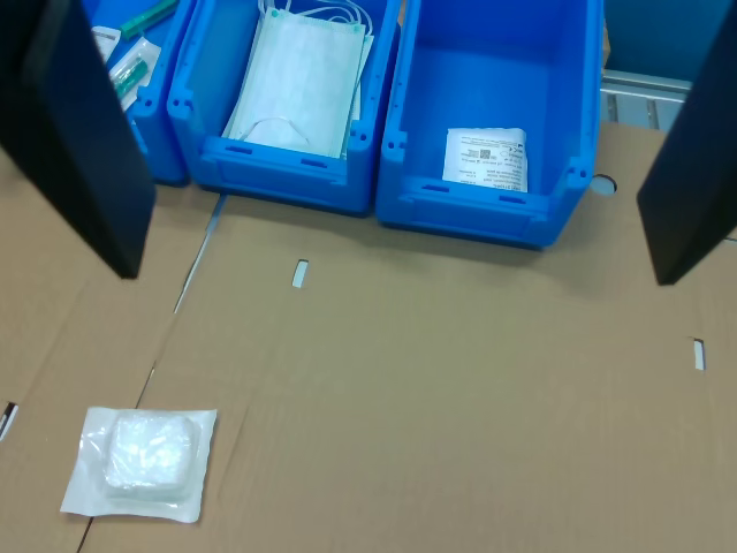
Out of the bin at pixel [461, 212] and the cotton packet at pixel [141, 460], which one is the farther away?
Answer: The bin is deeper.
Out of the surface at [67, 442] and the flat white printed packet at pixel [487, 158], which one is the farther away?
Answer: The flat white printed packet at pixel [487, 158] is deeper.
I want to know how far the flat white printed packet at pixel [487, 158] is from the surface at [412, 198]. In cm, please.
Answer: That's roughly 9.5 cm.
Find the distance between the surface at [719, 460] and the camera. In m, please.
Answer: The depth is 0.501 m.
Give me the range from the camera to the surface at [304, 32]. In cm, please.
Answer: The camera is 67.4 cm from the surface at [304, 32].
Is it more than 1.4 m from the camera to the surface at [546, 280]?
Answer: No.
